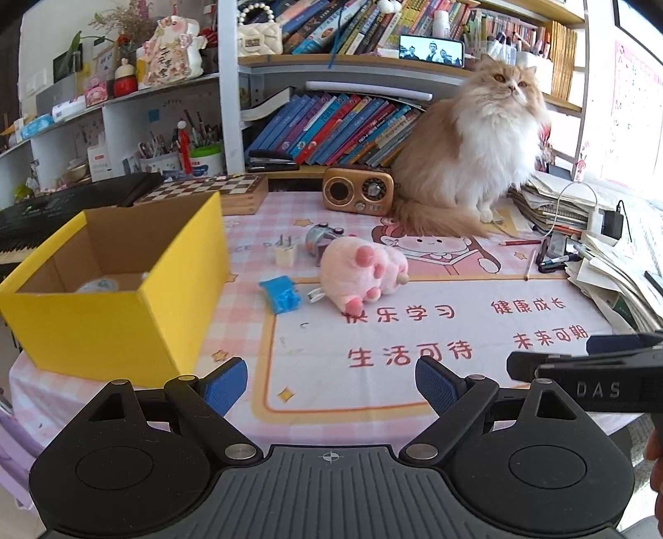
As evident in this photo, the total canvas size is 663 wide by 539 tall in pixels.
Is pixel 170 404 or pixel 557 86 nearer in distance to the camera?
pixel 170 404

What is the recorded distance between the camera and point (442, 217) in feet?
1.80

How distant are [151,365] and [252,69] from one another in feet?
2.50

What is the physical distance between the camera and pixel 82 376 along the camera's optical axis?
245 millimetres

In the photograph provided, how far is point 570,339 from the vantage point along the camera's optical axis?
12.43 inches

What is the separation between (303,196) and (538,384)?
2.159ft

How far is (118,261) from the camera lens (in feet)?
1.32

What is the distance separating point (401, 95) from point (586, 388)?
0.76 meters

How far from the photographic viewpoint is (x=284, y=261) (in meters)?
0.43

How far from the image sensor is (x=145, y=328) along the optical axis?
20.9cm

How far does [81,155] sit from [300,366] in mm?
1285

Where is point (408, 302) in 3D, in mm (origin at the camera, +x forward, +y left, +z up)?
(378, -95, -20)

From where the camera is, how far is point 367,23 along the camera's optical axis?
0.55 metres

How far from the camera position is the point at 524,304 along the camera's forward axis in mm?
376

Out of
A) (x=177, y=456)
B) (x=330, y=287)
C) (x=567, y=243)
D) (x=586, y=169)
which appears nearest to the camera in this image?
(x=177, y=456)

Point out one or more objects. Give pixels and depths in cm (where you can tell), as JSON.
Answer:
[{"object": "chessboard", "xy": [208, 189]}, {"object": "small brown radio", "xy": [358, 189], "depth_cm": 57.0}, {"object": "pink desk mat", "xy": [415, 332], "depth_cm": 33.6}]

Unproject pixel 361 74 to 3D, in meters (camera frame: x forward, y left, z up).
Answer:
(0.656, -0.073, 0.543)
